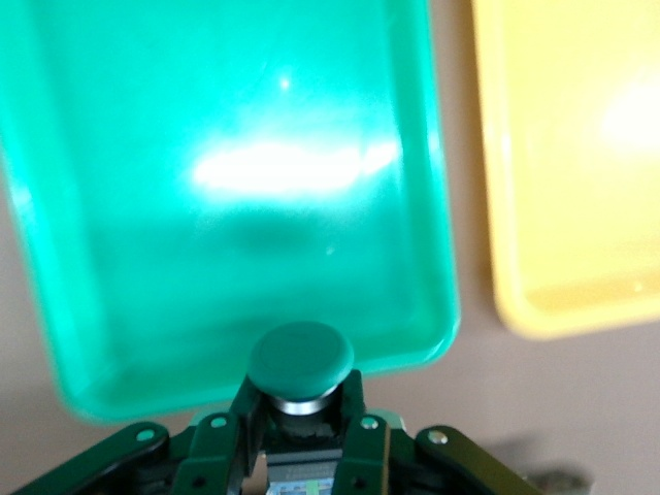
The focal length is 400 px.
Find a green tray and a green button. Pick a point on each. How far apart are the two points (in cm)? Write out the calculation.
Green tray: pixel (225, 165), depth ≈ 25.6 cm
Green button: pixel (303, 358), depth ≈ 13.8 cm
Gap across the image ≈ 10.9 cm
Depth gap = 25.6 − 13.8 = 11.8 cm
Straight-line distance = √(gap across the image² + depth gap²) = √(10.9² + 11.8²) = 16.1 cm
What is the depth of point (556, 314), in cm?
27.6
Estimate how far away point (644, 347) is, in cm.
30.8
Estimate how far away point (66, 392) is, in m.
0.239
